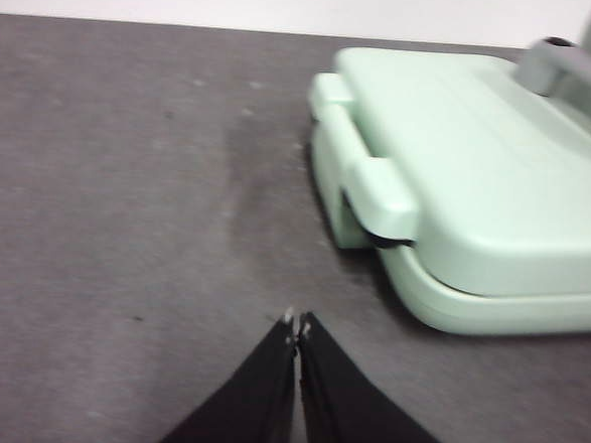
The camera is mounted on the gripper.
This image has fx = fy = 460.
In the depth comparison of the spot at pixel 23,185 and the spot at pixel 507,260, the closer one is the spot at pixel 507,260.
The camera depth at the spot at pixel 463,71 is 36.6 cm.
In this image, the depth of the spot at pixel 512,425 is roughly 23.1 cm.
